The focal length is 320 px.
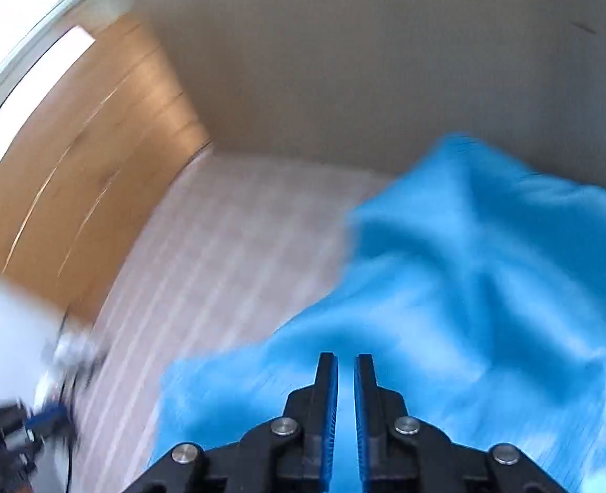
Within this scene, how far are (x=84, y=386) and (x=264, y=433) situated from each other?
19.50 inches

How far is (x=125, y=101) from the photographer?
15.55 inches

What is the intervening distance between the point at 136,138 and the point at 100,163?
6.6 cm

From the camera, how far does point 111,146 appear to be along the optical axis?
396 mm

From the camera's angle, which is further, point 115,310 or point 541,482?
point 115,310

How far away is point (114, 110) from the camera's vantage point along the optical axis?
0.387 metres

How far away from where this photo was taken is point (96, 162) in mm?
385

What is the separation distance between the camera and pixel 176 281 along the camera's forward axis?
368mm

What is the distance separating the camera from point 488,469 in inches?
1.93

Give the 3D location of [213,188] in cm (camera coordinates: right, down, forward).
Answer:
(-12.2, -7.9, 42.3)

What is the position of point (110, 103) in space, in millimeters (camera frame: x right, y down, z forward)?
(-287, -213, 381)

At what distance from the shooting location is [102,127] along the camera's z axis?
1.246ft

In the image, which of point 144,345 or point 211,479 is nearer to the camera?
point 211,479

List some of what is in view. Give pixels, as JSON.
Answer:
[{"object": "garment", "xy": [502, 270]}]

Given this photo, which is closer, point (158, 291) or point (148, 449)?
point (148, 449)

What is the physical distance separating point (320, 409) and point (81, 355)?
0.489 meters

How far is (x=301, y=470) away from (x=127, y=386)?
14.57 inches

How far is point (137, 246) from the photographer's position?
0.469 metres
